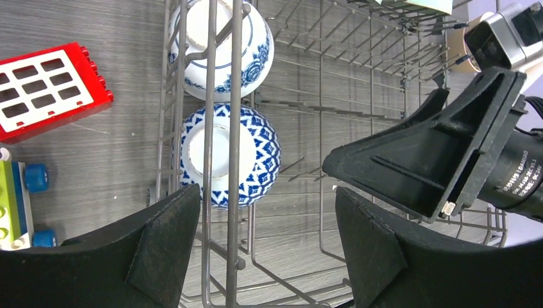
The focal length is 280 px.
The forward offset of the bowl seen at column 257, row 38 from the gripper's fingertips along the tool axis is eighteen centimetres.
Measured against the claw, the bowl seen at column 257, row 38 lies left.
